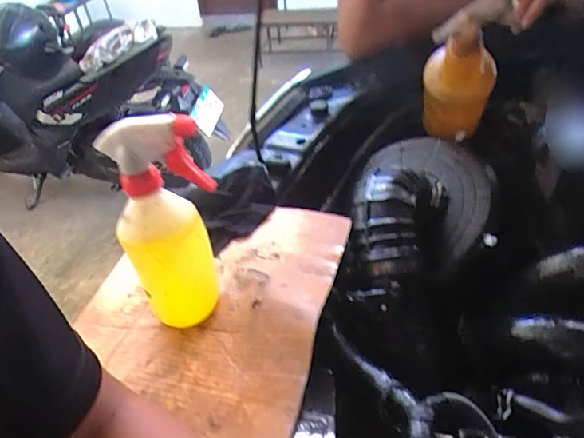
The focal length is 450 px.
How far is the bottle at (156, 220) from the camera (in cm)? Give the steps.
Opposite edges: (141, 116), (195, 326)
True size ≈ 19.2 cm
Size in the image = √((195 − 141)² + (326 − 116)²) = 217 px
Depth = focal length × true size ÷ size in the image = 450 × 19.2 ÷ 217 = 39.8 cm
